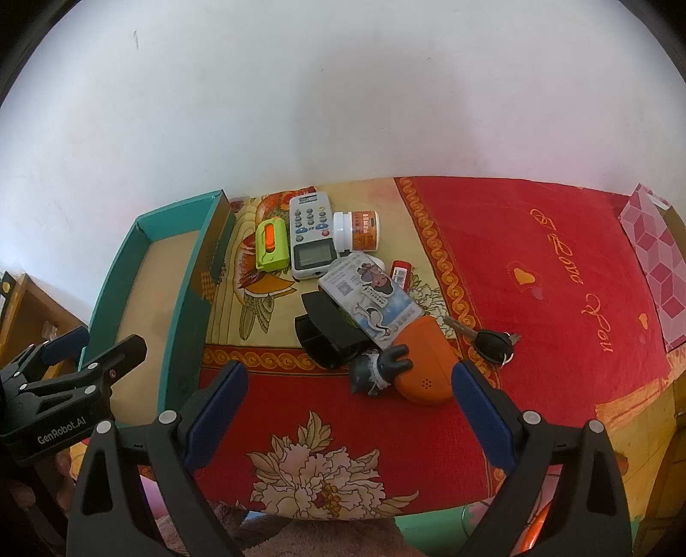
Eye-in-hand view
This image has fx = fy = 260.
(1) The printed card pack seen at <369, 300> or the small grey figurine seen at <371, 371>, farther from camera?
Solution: The printed card pack.
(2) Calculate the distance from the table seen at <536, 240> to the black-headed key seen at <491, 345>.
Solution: About 173 mm.
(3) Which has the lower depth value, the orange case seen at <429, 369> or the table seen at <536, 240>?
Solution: The orange case.
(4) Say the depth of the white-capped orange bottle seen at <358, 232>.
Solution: About 241 mm.
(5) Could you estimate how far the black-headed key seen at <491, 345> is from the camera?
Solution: About 202 mm.
